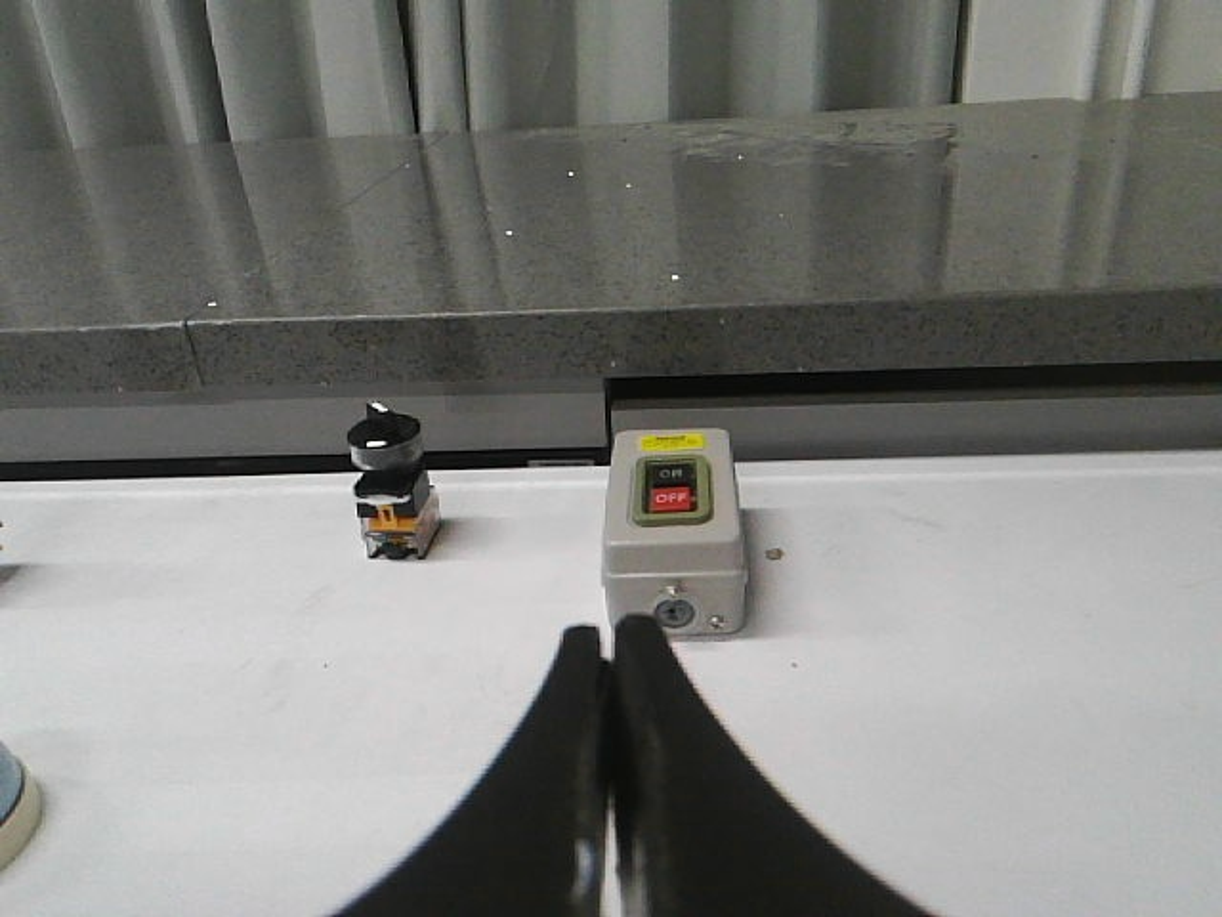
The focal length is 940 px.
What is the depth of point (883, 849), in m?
0.300
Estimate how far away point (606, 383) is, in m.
0.515
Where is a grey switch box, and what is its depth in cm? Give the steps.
Pixel: (673, 526)
Edges: (604, 532), (741, 532)
Apparent size = 741 - 604 = 137 px
Real size ~ 5.6 cm
Depth = focal length * real size / apparent size = 940 * 5.6 / 137 = 38.4 cm
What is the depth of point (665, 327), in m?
0.485
